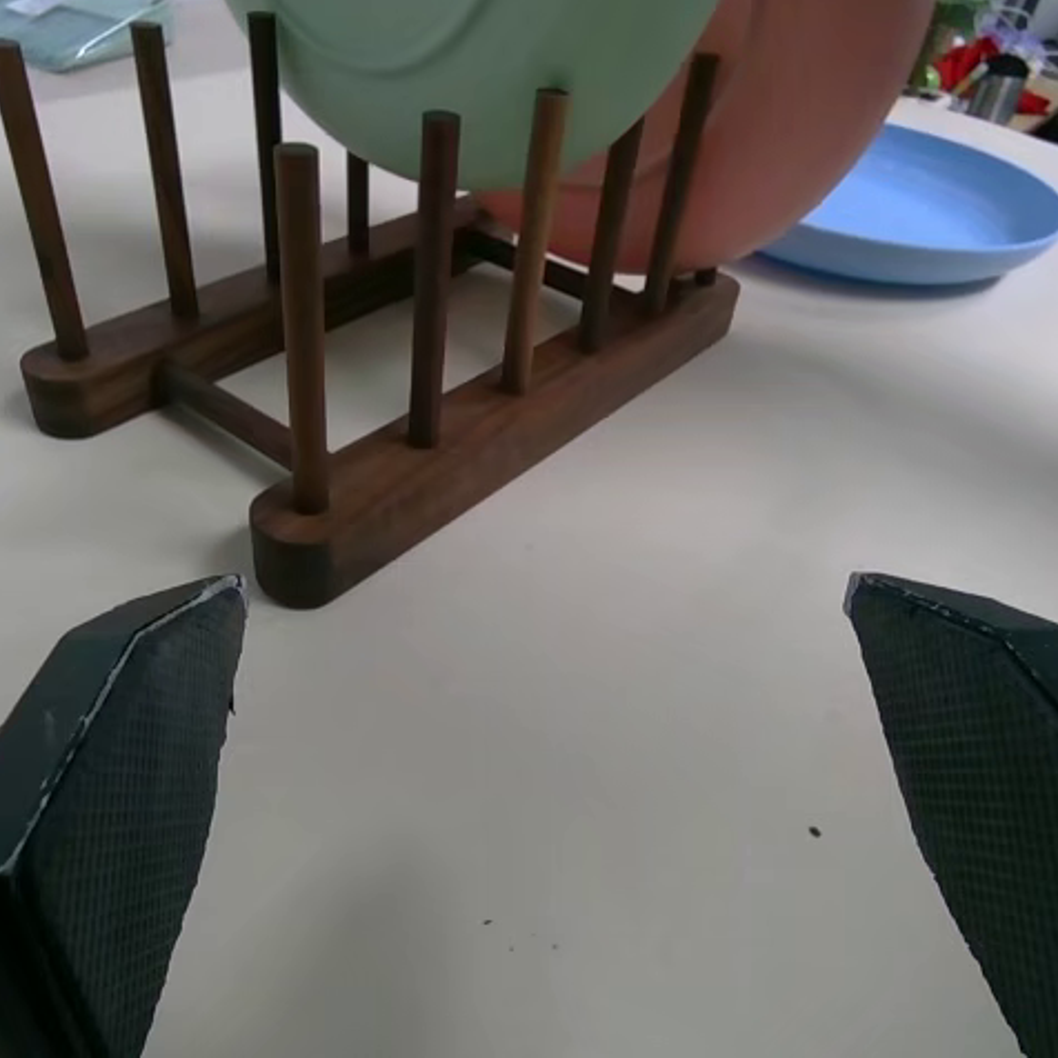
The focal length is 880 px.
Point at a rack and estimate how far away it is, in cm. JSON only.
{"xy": [350, 507], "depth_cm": 20.0}
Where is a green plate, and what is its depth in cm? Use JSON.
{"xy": [370, 58], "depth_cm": 22.8}
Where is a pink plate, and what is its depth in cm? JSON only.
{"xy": [814, 63], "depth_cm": 24.2}
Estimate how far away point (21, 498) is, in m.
0.219
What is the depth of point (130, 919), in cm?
7.0
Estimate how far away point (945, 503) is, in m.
0.247
